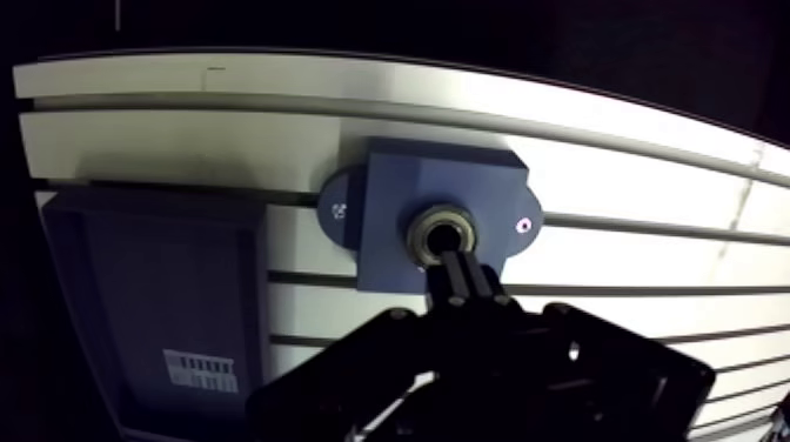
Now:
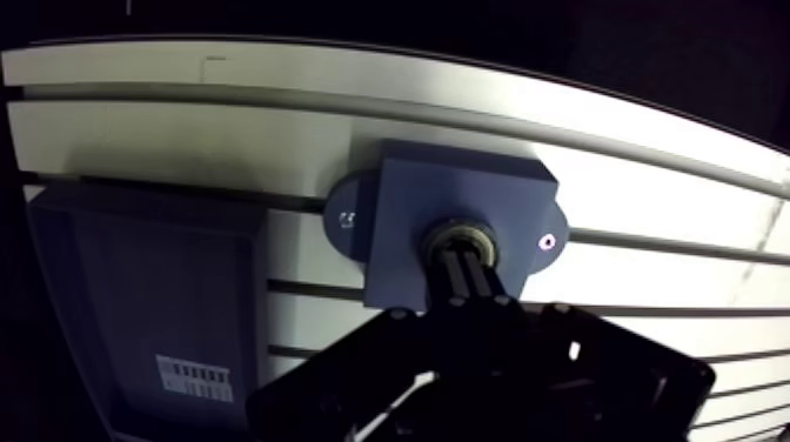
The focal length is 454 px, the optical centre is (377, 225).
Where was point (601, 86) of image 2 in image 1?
[568, 81]
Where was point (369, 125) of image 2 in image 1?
[356, 124]
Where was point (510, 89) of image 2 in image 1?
[483, 88]
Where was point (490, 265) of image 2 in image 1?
[469, 248]
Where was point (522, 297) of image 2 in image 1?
[502, 280]
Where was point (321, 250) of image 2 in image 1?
[316, 241]
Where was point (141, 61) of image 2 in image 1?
[146, 73]
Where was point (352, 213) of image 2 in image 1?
[343, 205]
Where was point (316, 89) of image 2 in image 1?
[308, 94]
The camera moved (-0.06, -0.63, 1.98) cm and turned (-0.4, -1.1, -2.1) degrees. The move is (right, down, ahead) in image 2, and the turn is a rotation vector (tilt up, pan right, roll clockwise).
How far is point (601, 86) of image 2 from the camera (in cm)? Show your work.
Same point in image 1: (568, 81)
Lens distortion: too large to triangulate
Depth ≈ 18.3 cm
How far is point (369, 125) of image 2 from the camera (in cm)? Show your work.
Same point in image 1: (356, 124)
Lens distortion: small
Without the rotation = (356, 124) rotated by (0.4, 1.1, 2.1) degrees = (368, 120)
Shift in y = 120 − 125 = -5 px, too small to triangulate
Depth ≈ 19.1 cm
